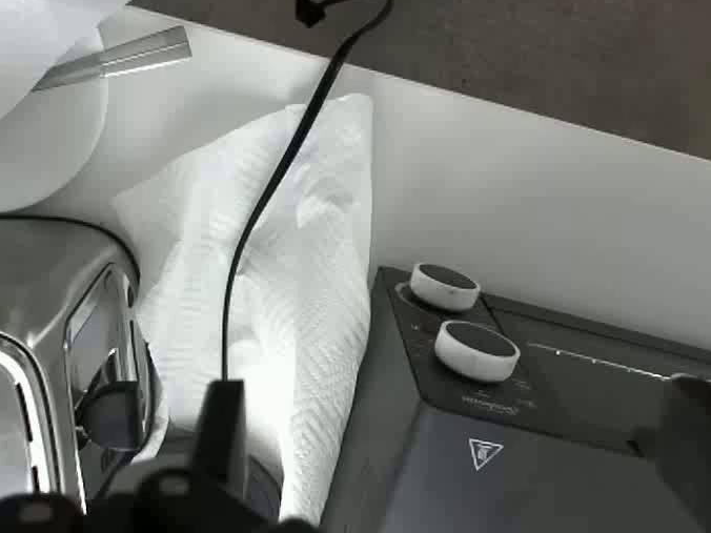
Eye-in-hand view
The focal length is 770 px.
I'm curious how wide the knob at (482, 355) is. (in cm) No need to be exact. Number only. 4
Estimate depth: the knob at (482, 355). (in cm) No need to be exact. Number only. 38
